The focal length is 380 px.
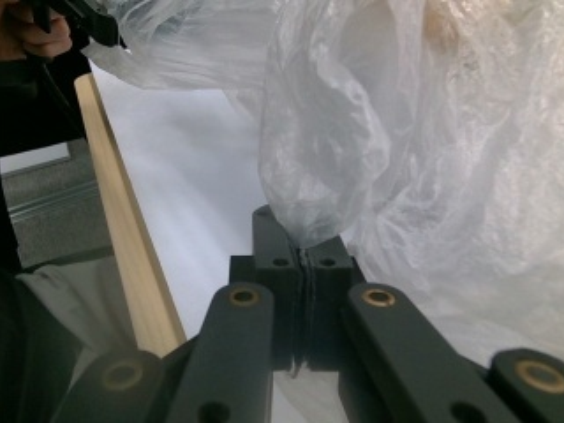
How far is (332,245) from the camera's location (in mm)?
90

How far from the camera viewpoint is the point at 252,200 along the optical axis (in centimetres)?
29.5

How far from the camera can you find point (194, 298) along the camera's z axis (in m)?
0.226

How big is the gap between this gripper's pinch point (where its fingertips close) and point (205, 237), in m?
0.161

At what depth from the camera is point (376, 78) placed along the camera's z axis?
0.130m

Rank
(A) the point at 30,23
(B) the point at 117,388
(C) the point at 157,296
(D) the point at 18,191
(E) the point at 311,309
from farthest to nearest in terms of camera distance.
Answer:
(D) the point at 18,191
(A) the point at 30,23
(C) the point at 157,296
(E) the point at 311,309
(B) the point at 117,388

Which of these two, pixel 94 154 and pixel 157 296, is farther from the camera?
pixel 94 154

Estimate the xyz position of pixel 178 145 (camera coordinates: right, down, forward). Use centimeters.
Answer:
(-9.7, -6.2, 35.1)

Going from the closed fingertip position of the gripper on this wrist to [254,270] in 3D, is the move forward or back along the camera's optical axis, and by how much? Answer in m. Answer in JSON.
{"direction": "back", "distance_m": 0.031}

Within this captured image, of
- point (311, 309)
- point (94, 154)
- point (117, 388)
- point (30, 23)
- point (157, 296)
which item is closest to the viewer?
point (117, 388)

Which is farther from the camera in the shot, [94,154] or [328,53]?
[94,154]

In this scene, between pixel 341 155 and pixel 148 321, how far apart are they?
181 millimetres

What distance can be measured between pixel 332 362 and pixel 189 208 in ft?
0.729

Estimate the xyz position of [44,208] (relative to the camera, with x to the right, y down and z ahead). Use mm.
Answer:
(-873, -10, 1342)

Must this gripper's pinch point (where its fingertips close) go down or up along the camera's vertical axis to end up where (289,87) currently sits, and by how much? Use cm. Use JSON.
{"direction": "up", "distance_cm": 4.4}

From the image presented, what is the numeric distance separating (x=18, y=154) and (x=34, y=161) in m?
0.062

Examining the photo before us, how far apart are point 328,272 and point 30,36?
1.197ft

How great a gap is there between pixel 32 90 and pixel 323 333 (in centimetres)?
44.1

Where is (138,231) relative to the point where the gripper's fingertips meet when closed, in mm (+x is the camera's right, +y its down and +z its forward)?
(-110, 9, 172)

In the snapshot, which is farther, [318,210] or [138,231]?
[138,231]

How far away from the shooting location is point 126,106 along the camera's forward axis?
40.9cm

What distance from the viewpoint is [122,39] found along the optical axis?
0.254 m

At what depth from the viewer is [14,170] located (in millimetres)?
1487

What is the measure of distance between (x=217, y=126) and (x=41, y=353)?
0.250 metres

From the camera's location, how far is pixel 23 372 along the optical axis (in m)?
0.266

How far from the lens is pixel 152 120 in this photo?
1.267 ft

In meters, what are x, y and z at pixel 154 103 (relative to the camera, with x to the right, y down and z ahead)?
(-0.142, -0.120, 0.414)
